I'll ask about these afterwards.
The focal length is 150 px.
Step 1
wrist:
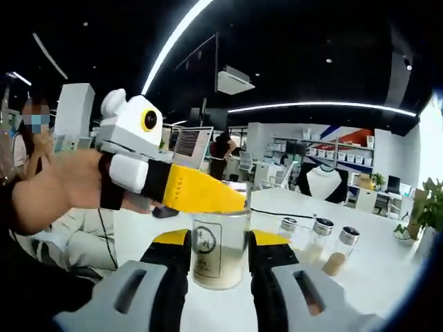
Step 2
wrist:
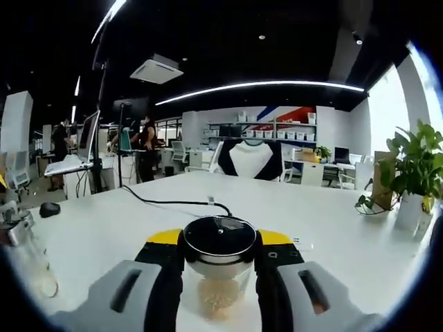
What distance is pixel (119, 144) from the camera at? About 1512 millimetres.
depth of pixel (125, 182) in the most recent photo About 1727 millimetres.
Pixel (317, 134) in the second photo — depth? About 3829 millimetres.
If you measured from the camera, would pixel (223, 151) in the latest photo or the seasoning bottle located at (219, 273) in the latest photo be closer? The seasoning bottle located at (219, 273) in the latest photo.
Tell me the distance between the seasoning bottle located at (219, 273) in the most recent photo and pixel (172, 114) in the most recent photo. About 6643 millimetres.
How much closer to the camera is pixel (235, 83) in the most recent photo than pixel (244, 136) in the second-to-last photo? 2472 millimetres.
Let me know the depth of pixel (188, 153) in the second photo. About 3660 millimetres.
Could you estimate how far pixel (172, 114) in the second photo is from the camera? About 5937 millimetres.
